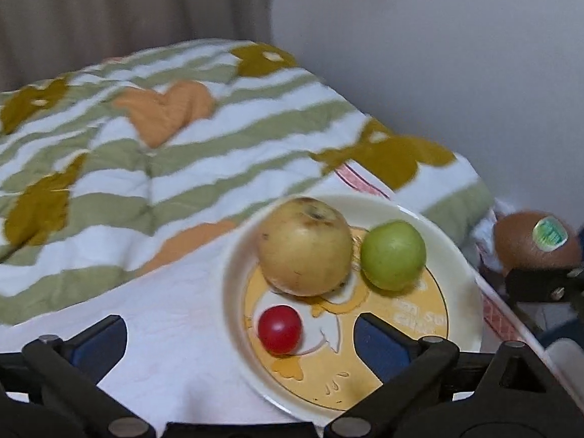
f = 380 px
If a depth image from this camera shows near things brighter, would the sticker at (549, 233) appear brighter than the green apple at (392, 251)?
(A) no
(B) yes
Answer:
(B)
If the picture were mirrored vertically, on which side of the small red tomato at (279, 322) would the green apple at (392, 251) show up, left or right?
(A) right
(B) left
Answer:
(A)
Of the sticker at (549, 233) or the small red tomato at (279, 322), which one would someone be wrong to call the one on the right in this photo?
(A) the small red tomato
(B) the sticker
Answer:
(A)
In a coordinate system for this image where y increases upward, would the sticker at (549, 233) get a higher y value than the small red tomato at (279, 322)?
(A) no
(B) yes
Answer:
(B)
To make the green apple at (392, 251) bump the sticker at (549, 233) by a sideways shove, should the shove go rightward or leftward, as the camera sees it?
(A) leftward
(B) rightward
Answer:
(B)
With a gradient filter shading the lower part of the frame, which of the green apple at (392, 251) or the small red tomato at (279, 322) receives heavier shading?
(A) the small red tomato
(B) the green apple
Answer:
(A)
